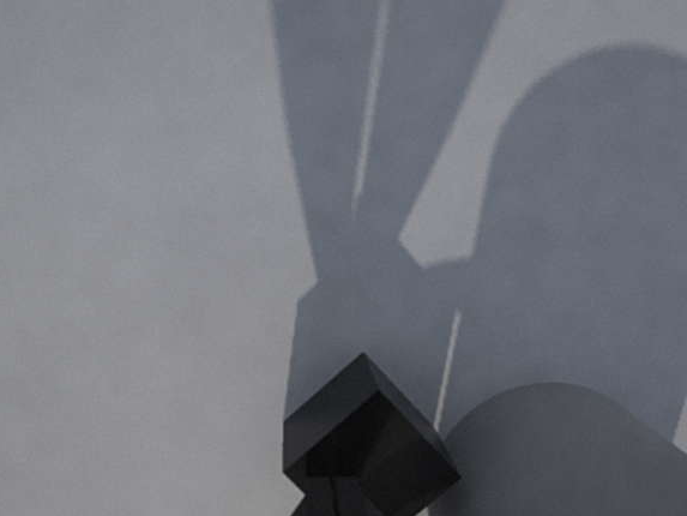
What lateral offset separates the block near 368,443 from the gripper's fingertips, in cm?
right: 0.9 cm
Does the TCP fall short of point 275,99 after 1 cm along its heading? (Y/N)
Y
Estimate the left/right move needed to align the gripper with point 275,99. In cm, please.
left: 1.3 cm
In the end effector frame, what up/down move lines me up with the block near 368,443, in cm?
up: 1.2 cm
